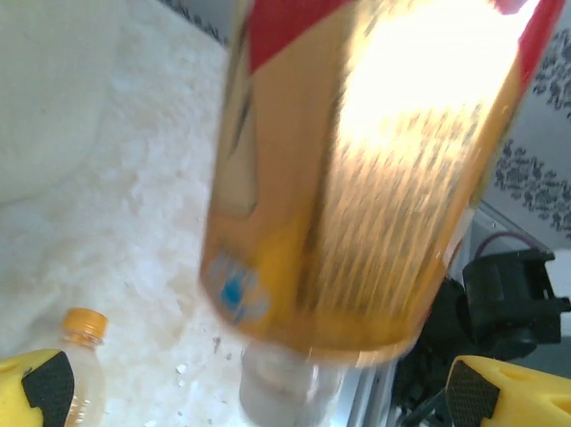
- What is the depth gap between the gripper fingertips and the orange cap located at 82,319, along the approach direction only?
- 139 mm.
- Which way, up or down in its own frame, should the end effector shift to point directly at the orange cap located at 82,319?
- Down.
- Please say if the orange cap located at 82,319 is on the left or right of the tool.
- Left.
